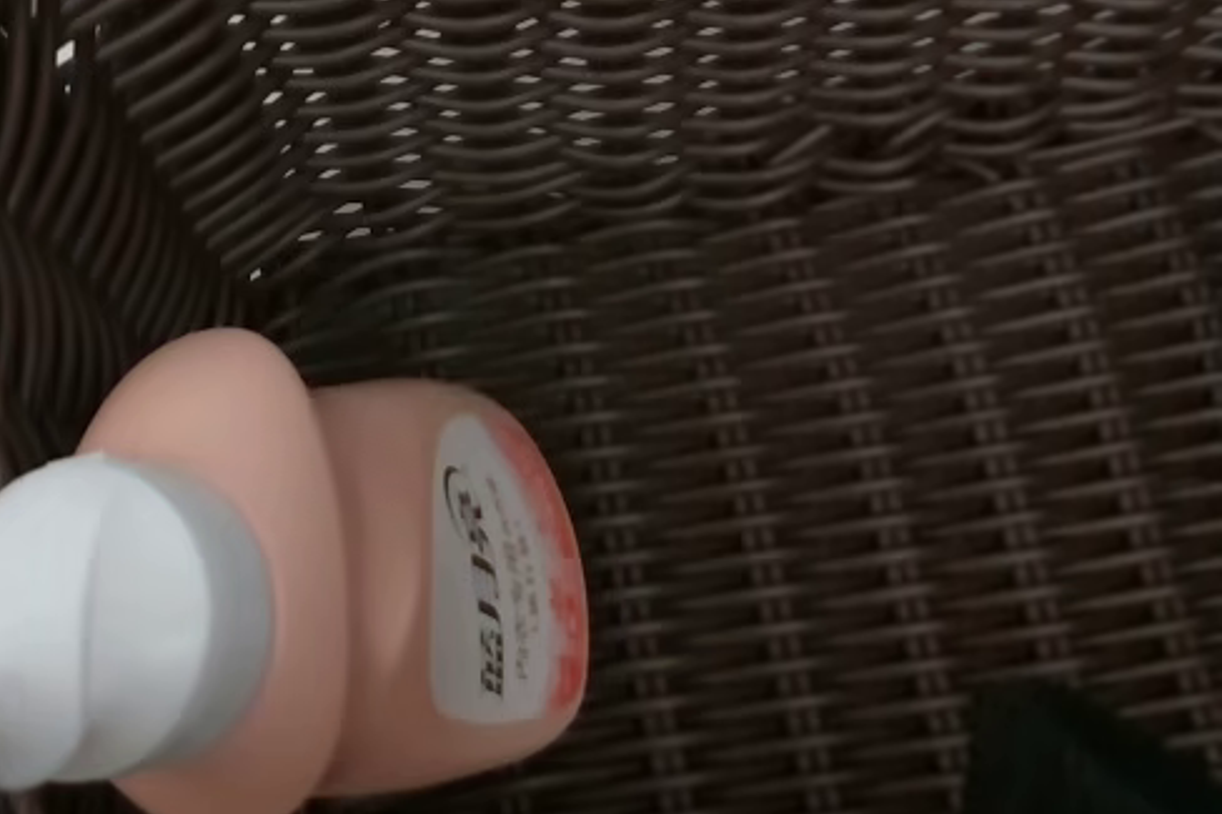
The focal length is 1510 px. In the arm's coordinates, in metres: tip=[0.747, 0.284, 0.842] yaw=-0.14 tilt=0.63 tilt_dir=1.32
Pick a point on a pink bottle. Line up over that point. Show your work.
Pink bottle: at (371, 622)
Going straight down, the gripper lands at: (426, 731)
Gap right in the image ≈ -0.007 m
Gap up in the image ≈ 0.012 m
Image right, in the arm's axes = (cos(yaw), sin(yaw)) = (cos(-0.14), sin(-0.14)) = (0.990, -0.140)
Image up, in the arm's axes = (-sin(yaw), cos(yaw)) = (0.140, 0.990)
Move = gap right * image right + gap up * image up = -0.007 * (0.990, -0.140) + 0.012 * (0.140, 0.990) = (-0.005, 0.013) m
Target = tip + move = (0.747, 0.284) + (-0.005, 0.013) = (0.742, 0.297) m
Distance to move = sqrt((-0.005)^2 + 0.013^2) = 0.014 m
Lined up already (within 0.02 m)? 0.014 < 0.02, so yes
